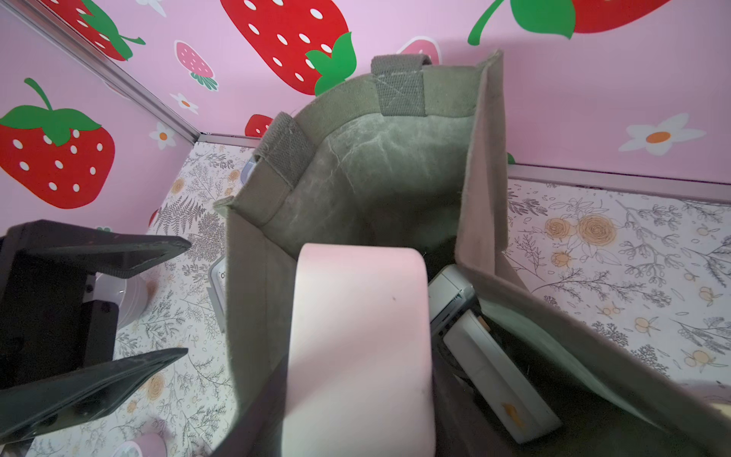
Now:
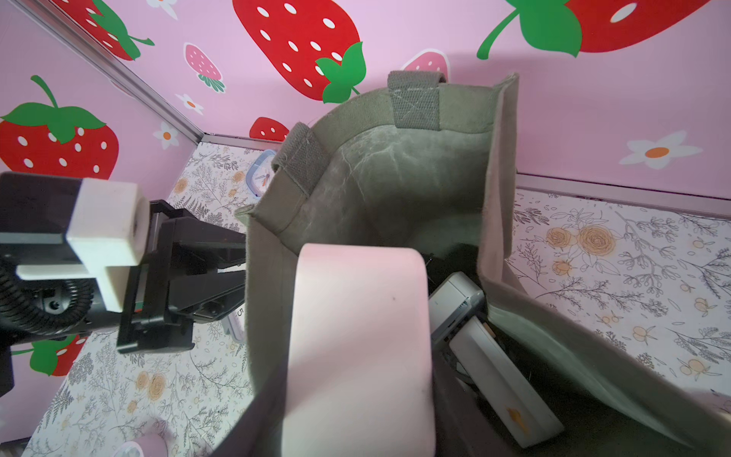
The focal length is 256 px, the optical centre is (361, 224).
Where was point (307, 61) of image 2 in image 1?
[296, 54]
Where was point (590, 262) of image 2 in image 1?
[590, 252]
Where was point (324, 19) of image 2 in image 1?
[312, 10]
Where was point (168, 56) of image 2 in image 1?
[160, 55]
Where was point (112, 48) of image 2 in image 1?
[104, 49]
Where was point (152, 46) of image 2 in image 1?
[144, 45]
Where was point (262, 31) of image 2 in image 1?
[250, 25]
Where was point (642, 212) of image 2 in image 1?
[643, 200]
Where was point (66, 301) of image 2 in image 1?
moved
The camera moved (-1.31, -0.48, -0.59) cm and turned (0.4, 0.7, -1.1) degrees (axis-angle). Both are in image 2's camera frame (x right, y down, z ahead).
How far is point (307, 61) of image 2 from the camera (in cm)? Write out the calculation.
Match in image 1: (296, 54)
Lens distortion: small, but non-square pixels can throw off triangulation
Depth by eye ≈ 37.5 cm
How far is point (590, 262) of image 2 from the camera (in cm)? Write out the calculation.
Match in image 1: (590, 252)
Lens distortion: small
With the camera's turn undone = (590, 252) rotated by (-0.4, -0.7, 1.1) degrees = (584, 258)
Disparity in x = 584 - 590 = -6 px, too small to triangulate
Depth by eye ≈ 32.9 cm
